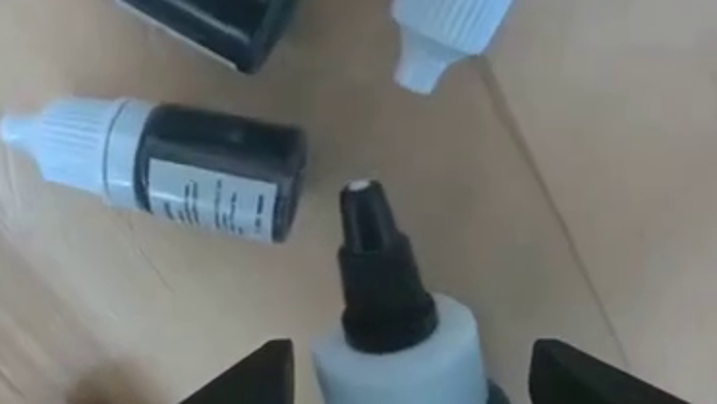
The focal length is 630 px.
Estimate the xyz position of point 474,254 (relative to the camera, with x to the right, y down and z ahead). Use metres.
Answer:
(0.021, 0.010, 0.115)

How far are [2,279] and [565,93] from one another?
114 millimetres

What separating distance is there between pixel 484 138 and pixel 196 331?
0.226 feet

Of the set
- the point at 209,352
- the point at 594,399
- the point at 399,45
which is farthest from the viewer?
the point at 209,352

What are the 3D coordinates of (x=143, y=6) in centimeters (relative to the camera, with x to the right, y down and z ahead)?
(-3.0, -2.7, 8.9)

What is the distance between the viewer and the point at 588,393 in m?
0.083

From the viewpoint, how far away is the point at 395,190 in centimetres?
11.2

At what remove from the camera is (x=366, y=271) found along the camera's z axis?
0.090 meters

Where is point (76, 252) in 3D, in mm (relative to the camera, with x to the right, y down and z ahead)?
(-56, 10, 123)

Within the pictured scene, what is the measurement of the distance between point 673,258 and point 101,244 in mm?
107

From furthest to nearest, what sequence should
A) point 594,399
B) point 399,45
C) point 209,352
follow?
point 209,352
point 399,45
point 594,399

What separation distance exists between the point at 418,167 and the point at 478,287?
0.086ft

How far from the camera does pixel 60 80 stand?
11.0cm

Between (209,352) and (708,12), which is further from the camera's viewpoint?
(209,352)

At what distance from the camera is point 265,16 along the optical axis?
8.8cm

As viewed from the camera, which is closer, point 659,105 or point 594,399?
point 594,399

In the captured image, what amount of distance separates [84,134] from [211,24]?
0.027 metres

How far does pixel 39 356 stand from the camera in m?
0.134

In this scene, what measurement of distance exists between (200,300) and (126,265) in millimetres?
16

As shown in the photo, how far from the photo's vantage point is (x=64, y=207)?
0.119 metres

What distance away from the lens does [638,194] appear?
10.9 centimetres

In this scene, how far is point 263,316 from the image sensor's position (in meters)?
0.124
